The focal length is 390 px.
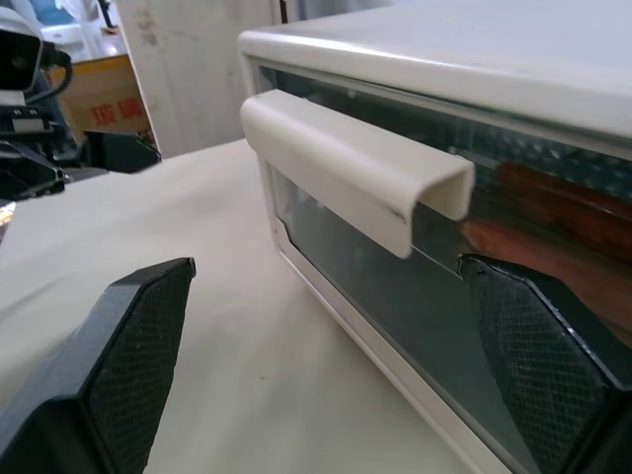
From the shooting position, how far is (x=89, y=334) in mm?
64

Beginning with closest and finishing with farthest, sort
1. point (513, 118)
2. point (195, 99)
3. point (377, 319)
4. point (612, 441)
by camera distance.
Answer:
point (612, 441)
point (513, 118)
point (377, 319)
point (195, 99)

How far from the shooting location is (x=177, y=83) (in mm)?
838

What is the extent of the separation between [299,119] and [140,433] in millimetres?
123

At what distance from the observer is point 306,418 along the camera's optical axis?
0.240 metres

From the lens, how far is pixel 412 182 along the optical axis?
0.105 m

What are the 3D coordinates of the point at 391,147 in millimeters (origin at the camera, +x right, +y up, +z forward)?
(25, 28, 123)

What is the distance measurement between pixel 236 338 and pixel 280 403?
69 mm

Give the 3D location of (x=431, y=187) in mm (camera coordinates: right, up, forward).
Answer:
(32, 13, 105)

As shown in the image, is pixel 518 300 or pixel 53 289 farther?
pixel 53 289

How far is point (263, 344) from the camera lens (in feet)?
0.959

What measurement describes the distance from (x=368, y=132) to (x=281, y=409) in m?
0.187

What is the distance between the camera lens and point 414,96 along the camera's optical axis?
13.6cm

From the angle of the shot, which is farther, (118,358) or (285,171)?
(285,171)

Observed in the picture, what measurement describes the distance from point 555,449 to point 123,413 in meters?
0.072

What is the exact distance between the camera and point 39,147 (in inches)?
9.23

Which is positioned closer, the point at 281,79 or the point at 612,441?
the point at 612,441

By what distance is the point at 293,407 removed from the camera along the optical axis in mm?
247

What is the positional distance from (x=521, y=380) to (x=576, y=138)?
0.063 metres

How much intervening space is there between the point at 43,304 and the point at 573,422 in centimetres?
41.1

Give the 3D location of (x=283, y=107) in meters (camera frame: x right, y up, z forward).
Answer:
(-0.012, 0.058, 0.175)

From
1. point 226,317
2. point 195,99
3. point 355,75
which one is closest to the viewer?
point 355,75

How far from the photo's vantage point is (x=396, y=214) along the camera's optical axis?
10.9 cm
